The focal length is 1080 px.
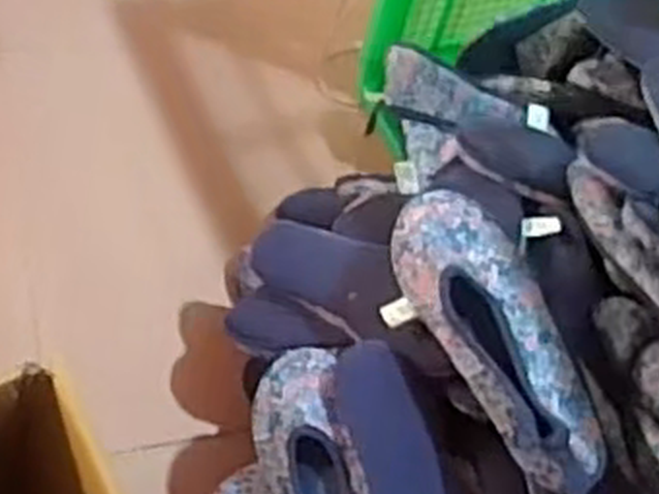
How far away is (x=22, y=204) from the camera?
1.238 m

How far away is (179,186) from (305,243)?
30.2 cm

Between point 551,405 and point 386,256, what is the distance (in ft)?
0.684

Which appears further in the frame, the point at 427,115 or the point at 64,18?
the point at 64,18

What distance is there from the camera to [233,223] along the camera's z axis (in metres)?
1.295

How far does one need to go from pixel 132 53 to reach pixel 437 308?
689 mm

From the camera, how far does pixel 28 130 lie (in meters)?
1.308

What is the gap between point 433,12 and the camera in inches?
53.23

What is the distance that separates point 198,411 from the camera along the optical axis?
113.0cm

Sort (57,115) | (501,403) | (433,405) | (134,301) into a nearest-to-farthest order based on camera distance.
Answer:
(501,403) < (433,405) < (134,301) < (57,115)

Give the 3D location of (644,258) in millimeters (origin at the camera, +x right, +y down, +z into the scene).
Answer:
(271, 9, 983)

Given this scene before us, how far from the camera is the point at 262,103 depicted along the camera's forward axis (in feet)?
4.599

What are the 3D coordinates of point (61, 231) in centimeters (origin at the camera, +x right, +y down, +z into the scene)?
(-31.0, -1.7, 122.7)

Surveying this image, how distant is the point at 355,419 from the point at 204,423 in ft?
0.817

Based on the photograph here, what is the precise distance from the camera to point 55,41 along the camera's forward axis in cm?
141.1

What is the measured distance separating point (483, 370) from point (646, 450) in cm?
14.0

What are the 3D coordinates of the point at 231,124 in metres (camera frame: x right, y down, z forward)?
(-0.126, -0.157, 1.383)

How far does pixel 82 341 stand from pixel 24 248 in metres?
0.142

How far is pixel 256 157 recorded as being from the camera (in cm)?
136.7

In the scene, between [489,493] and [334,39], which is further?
[334,39]

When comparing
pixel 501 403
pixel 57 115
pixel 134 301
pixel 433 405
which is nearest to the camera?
pixel 501 403

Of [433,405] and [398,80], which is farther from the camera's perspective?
[398,80]

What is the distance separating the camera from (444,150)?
122.6cm
